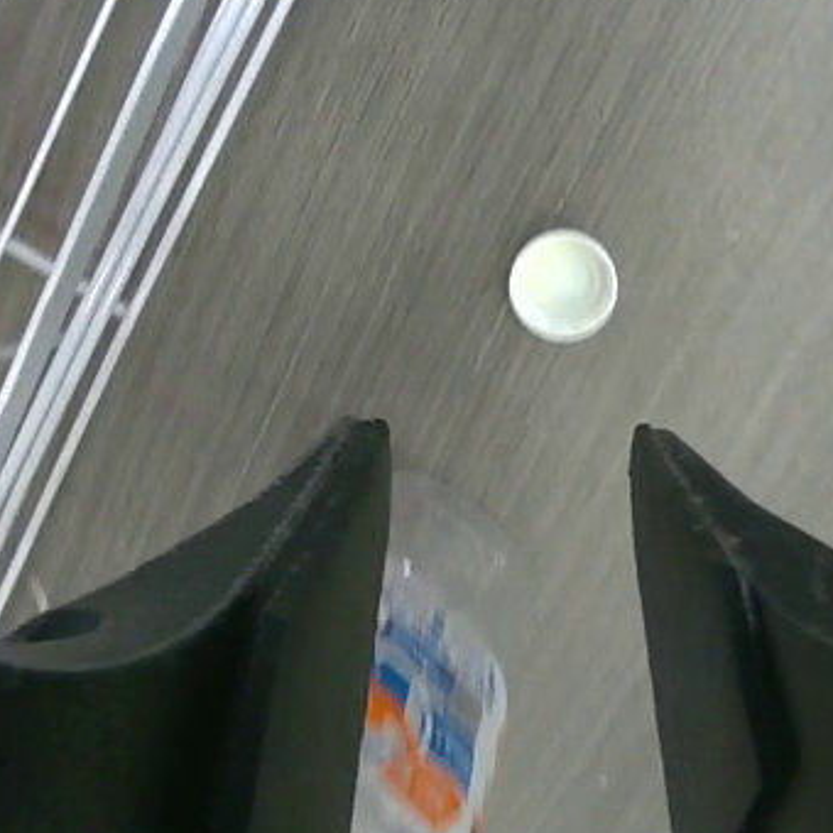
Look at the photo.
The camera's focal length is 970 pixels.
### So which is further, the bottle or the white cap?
white cap

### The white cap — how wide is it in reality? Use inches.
1.2

